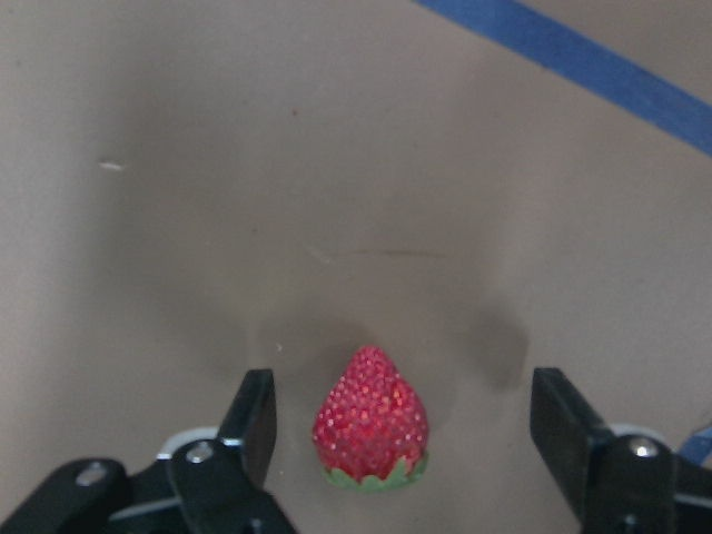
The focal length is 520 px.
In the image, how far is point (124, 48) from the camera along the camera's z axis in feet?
0.414

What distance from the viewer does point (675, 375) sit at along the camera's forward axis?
14.9 cm

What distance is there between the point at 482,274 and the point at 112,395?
0.117 metres

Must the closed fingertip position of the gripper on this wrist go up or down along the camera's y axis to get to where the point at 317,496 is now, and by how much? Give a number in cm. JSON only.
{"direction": "down", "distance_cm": 3.7}

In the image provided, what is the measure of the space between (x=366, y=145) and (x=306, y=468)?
103 millimetres

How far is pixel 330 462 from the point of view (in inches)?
5.46

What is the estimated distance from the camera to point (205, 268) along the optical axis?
0.144 meters

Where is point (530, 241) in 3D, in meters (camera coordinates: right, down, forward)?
(0.044, -0.006, 0.138)

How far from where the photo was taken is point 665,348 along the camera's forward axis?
0.146m

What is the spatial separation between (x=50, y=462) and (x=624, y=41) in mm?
207

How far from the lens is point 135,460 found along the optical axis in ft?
0.553

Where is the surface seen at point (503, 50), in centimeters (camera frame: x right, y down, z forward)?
(3.2, -5.1, 12.2)

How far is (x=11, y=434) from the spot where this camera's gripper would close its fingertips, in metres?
0.127

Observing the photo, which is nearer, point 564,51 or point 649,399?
point 564,51

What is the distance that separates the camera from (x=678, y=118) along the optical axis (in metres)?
0.126

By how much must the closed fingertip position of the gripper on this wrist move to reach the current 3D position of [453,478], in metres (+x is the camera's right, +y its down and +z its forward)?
(0.016, 0.029, 0.006)

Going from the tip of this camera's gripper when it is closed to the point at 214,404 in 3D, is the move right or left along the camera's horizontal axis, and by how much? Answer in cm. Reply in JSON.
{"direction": "left", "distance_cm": 5.8}

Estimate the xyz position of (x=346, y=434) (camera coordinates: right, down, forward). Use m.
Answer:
(-0.005, 0.044, 0.135)

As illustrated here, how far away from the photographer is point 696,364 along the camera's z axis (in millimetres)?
147

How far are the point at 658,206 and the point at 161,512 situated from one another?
5.21 inches

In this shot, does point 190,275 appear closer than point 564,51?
No

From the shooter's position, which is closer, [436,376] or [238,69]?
[238,69]

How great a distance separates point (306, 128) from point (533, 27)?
2.30 inches

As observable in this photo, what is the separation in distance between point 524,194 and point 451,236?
21 mm

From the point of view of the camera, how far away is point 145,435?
0.541 feet
